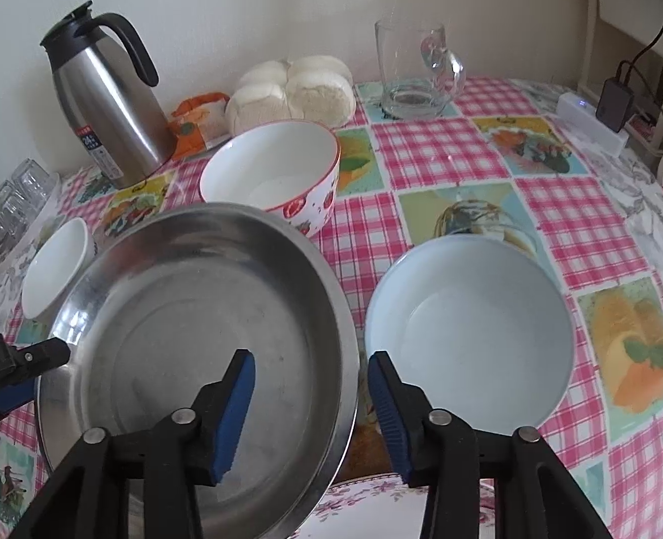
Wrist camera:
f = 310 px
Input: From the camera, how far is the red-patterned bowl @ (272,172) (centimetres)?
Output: 28.1cm
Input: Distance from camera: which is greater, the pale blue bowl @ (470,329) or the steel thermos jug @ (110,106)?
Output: the steel thermos jug
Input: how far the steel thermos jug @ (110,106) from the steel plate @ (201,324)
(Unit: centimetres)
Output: 31.7cm
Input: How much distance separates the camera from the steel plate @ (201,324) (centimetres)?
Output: 19.0cm
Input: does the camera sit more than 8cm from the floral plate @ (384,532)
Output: yep
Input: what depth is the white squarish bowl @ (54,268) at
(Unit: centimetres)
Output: 24.8cm
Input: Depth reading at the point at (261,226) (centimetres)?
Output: 18.8cm
